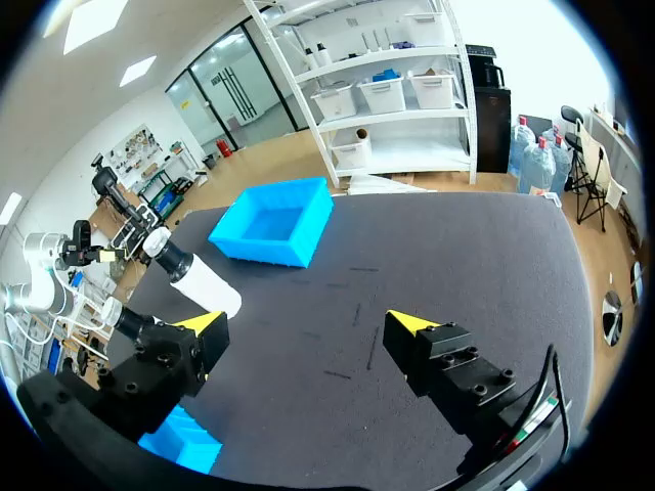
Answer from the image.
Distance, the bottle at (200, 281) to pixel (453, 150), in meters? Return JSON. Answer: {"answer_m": 1.798}
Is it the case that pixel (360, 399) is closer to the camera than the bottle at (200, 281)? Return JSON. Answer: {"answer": true}
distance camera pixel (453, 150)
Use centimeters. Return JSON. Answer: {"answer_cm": 133.6}
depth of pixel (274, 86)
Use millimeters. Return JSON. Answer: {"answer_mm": 2799}
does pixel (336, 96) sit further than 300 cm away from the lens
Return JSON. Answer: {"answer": false}
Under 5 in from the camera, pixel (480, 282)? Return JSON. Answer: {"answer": false}
